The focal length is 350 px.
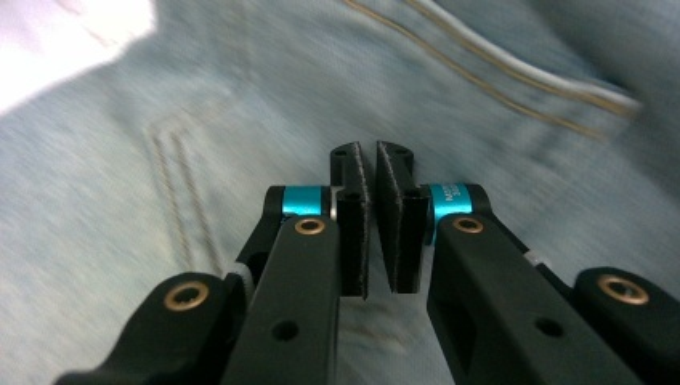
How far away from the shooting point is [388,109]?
0.136 metres

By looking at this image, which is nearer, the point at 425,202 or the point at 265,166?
the point at 425,202

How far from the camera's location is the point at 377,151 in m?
0.126

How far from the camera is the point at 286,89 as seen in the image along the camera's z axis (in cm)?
14.6

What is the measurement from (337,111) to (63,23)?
13.7 centimetres

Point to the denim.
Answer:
[201, 97]

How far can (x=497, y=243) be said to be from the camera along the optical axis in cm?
6.9

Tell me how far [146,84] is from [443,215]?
0.148 metres

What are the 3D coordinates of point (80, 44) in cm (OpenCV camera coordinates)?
(-12.1, -6.9, 16.2)

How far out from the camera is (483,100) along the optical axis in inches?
5.18

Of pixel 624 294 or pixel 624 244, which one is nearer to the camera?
pixel 624 294

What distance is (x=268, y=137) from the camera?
0.482ft

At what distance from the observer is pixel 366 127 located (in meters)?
0.136

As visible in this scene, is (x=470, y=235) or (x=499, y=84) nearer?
(x=470, y=235)

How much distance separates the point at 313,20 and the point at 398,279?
0.348 ft

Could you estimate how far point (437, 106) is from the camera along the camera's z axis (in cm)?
13.2

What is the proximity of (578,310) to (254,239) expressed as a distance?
6.5 cm

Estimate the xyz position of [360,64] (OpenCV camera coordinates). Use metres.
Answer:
(0.008, -0.052, 0.143)
